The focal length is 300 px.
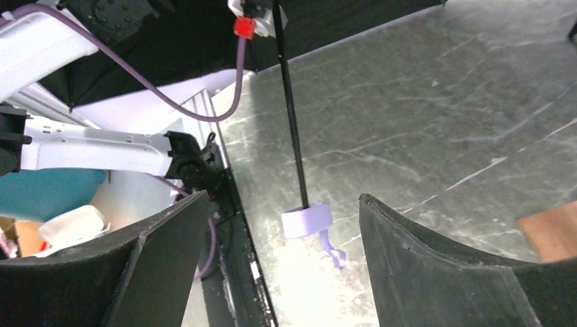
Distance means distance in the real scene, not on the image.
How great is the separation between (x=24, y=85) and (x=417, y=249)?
446 millimetres

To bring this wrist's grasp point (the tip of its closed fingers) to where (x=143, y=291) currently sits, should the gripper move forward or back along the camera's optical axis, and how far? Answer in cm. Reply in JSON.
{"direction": "back", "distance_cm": 6.4}

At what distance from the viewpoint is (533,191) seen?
0.407 m

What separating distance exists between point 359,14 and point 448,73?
10.59 inches

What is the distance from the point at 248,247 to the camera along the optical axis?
1.805ft

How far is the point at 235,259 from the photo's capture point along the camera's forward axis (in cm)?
55.0

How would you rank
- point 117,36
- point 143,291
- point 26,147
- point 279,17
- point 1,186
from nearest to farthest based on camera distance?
point 143,291
point 279,17
point 117,36
point 26,147
point 1,186

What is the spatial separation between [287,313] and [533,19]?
0.655m

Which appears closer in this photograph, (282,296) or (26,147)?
(26,147)

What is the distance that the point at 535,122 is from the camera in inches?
17.39

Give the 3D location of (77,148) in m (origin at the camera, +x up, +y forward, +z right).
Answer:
(0.020, 0.423, -0.313)

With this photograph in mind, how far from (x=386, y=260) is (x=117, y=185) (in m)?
0.845

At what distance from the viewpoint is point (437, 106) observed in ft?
1.696

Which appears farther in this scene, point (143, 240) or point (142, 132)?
point (142, 132)

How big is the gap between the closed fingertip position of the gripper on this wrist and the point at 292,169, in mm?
435

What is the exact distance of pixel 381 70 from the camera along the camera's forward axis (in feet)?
1.967

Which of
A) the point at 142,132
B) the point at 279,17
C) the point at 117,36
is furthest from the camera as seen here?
the point at 142,132

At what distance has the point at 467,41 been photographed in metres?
0.548

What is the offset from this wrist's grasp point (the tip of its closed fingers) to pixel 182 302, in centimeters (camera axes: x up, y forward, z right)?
(-3.7, -3.4, -3.8)

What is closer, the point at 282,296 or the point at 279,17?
the point at 279,17

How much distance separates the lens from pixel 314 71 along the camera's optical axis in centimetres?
67.4

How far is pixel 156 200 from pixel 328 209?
1.824 feet

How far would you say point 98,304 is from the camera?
2.59 inches

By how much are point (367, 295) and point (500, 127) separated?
0.332m

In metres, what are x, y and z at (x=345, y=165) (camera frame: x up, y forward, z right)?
(-0.006, 0.543, 0.095)

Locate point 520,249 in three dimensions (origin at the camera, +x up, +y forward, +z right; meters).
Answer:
(-0.116, 0.386, 0.299)

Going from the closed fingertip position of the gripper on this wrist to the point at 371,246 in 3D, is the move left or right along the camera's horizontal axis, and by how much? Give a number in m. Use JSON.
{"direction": "right", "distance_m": 0.038}
